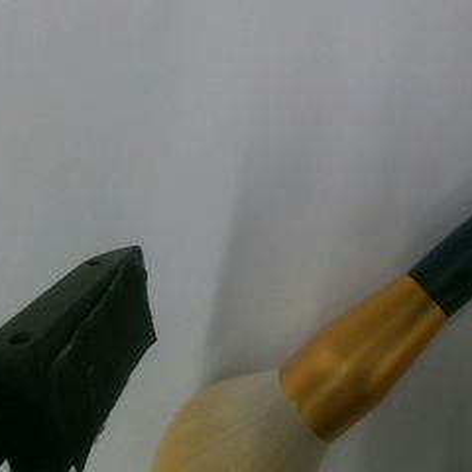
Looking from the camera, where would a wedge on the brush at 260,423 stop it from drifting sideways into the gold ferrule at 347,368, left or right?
right

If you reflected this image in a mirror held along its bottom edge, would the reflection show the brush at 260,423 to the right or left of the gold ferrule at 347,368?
left

